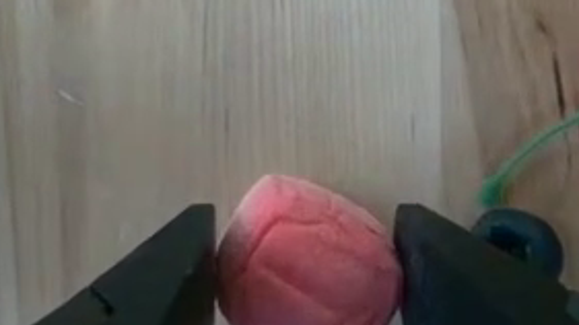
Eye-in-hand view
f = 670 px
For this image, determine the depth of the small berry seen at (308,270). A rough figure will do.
It's about 0.10 meters away.
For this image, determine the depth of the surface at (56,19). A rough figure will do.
It's about 0.12 meters away.
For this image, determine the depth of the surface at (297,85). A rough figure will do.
It's about 0.12 meters away.
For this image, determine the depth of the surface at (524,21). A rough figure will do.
It's about 0.12 meters away.
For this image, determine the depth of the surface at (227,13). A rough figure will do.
It's about 0.12 meters away.
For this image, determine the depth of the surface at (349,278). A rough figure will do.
It's about 0.10 meters away.
